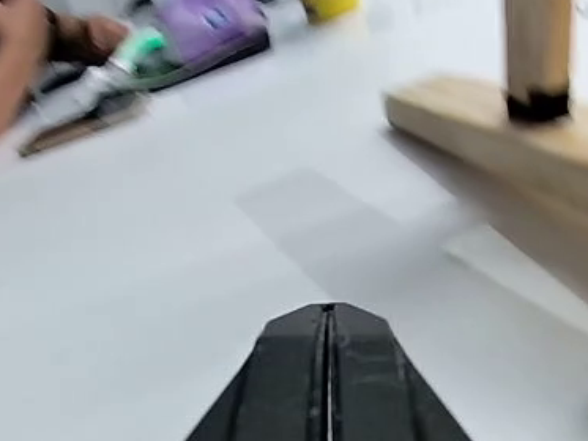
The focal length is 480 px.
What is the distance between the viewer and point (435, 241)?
186mm

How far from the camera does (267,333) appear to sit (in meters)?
0.080

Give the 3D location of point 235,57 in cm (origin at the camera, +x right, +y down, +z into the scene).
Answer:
(-6.7, -18.8, 59.6)

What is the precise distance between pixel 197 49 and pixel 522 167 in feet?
1.792

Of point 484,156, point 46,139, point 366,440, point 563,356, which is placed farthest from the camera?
point 46,139

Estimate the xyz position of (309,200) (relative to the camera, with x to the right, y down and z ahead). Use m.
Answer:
(0.008, -0.010, 0.250)

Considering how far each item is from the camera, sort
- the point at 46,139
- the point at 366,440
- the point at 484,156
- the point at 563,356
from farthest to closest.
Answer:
1. the point at 46,139
2. the point at 484,156
3. the point at 563,356
4. the point at 366,440

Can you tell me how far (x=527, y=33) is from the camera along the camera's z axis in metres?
0.178

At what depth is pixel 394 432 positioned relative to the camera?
58mm

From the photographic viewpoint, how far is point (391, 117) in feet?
0.948

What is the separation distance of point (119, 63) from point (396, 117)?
0.556 meters

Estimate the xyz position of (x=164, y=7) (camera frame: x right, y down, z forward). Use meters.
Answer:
(-0.163, -0.268, 0.664)

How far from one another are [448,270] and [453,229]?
0.99 inches

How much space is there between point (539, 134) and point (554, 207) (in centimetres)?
2.8

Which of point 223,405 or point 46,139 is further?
point 46,139

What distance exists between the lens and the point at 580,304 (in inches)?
5.39

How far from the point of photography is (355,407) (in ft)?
0.202

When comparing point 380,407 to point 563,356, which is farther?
point 563,356

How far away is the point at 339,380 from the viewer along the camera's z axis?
66 millimetres

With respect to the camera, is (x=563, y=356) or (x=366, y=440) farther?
(x=563, y=356)

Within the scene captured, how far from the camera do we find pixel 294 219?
0.240 m

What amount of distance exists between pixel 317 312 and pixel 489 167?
142 mm
